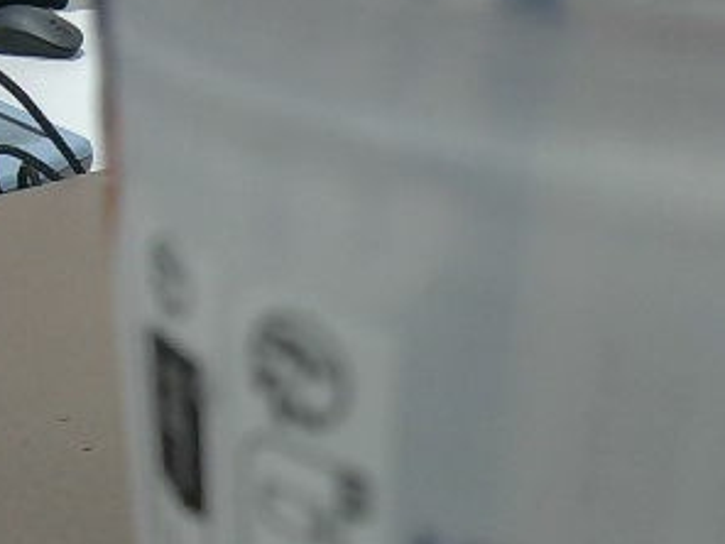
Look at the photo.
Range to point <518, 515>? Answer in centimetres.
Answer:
Depth: 10.9cm.
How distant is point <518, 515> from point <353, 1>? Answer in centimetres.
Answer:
They're about 5.9cm apart.
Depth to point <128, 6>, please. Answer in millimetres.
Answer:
Depth: 150mm.
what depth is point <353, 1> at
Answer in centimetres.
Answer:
Approximately 12.8cm.
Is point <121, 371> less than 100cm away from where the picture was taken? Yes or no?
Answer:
Yes
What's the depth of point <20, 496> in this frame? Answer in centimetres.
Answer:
It's 35.2cm away.
